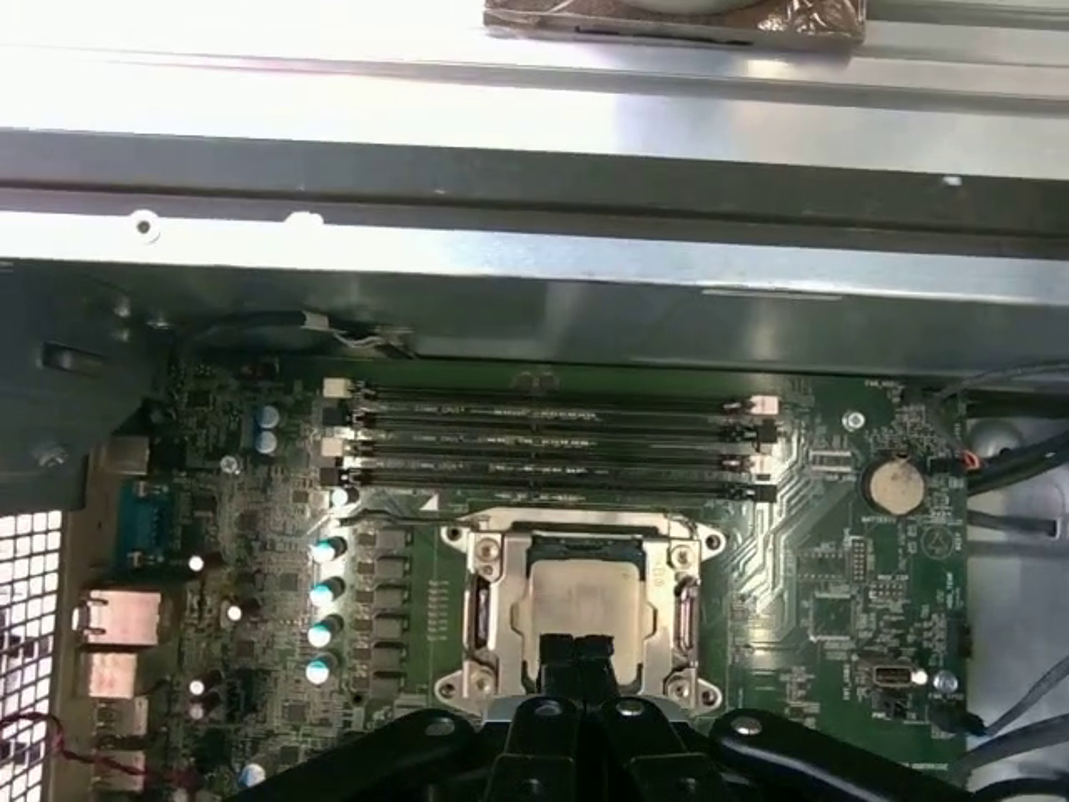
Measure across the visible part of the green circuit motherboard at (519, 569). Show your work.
True size: about 27.9 cm
Edges: (200, 577), (964, 559)
Size in the image = sqrt((964 - 200)^2 + (577 - 559)^2) = 764 px
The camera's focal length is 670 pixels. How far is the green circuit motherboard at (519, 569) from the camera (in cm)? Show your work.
Depth = focal length * true size / size in the image = 670 * 27.9 / 764 = 24.5 cm
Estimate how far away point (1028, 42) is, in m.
0.29
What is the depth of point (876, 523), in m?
0.24
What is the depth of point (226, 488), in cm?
23.8
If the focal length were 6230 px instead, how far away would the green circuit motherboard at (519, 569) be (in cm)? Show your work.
Depth = focal length * true size / size in the image = 6230 * 27.9 / 764 = 227.5 cm
